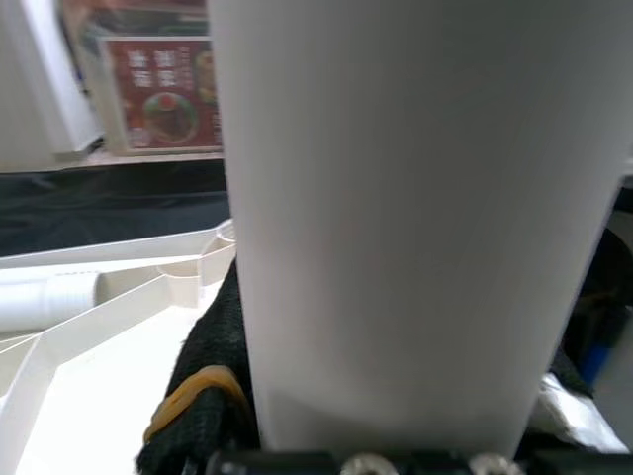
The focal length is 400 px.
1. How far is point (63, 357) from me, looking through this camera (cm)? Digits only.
28
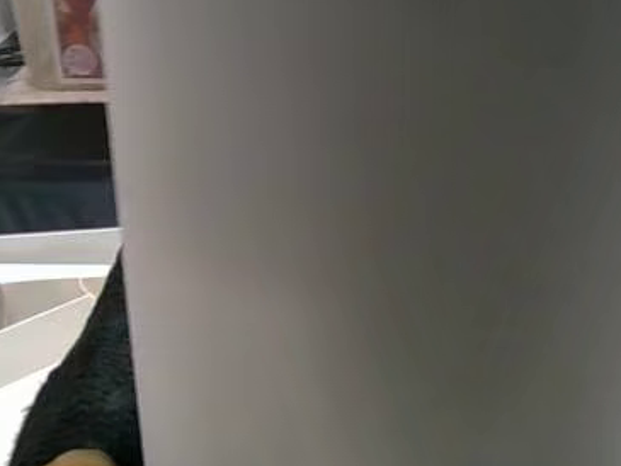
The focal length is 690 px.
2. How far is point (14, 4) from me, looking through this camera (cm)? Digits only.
67
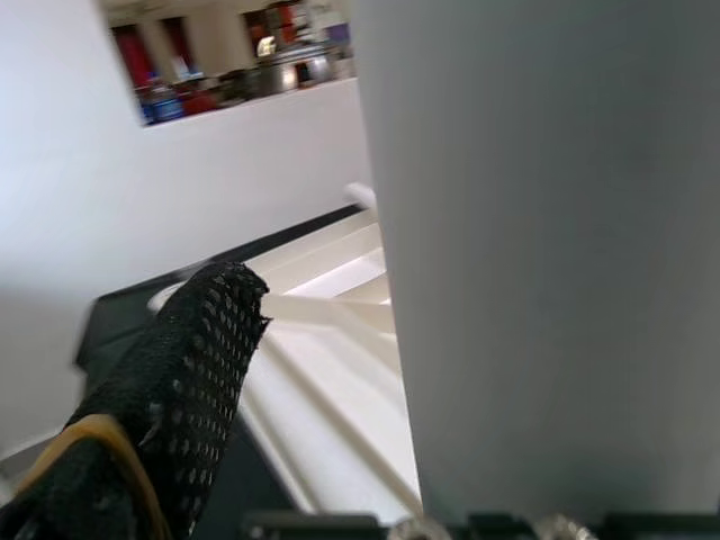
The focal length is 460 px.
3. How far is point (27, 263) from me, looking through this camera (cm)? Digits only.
76
